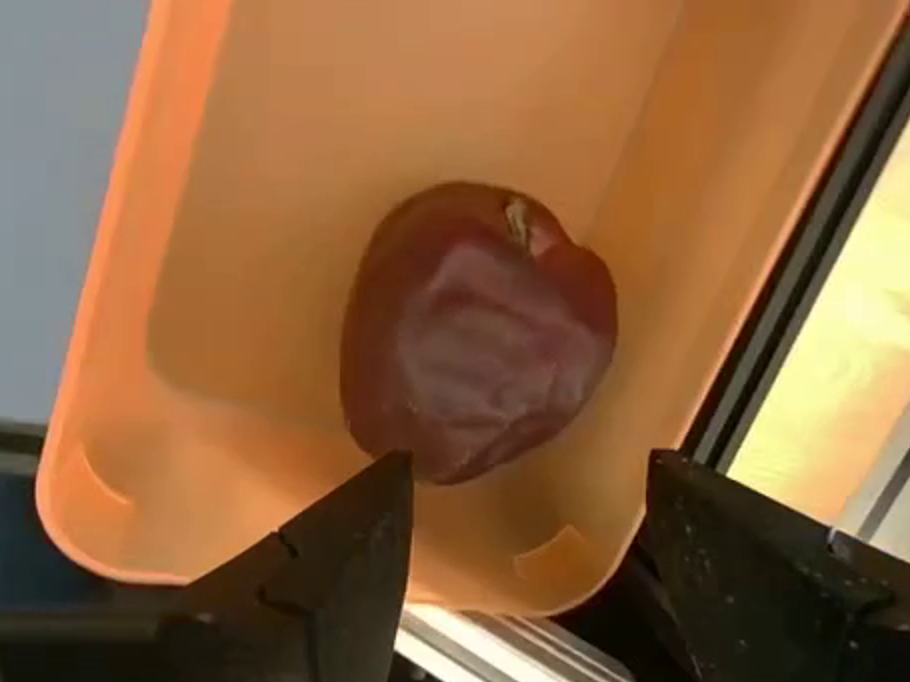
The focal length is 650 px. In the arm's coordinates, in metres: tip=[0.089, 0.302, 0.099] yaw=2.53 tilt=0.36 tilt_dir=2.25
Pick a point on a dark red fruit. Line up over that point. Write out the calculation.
Dark red fruit: at (483, 311)
Going straight down, the gripper lands at: (447, 370)
Offset right in the image ≈ 0.010 m
Offset up in the image ≈ 0.012 m
Image right, in the arm's axes = (cos(yaw), sin(yaw)) = (cos(2.53), sin(2.53)) = (-0.819, 0.574)
Image up, in the arm's axes = (-sin(yaw), cos(yaw)) = (-0.574, -0.819)
Move = offset right * image right + offset up * image up = 0.010 * (-0.819, 0.574) + 0.012 * (-0.574, -0.819) = (-0.015, -0.004) m
Target = tip + move = (0.089, 0.302) + (-0.015, -0.004) = (0.074, 0.298) m
Distance to move = sqrt((-0.015)^2 + (-0.004)^2) = 0.016 m
Already lined up (within 0.02 m)? 0.016 < 0.02, so yes
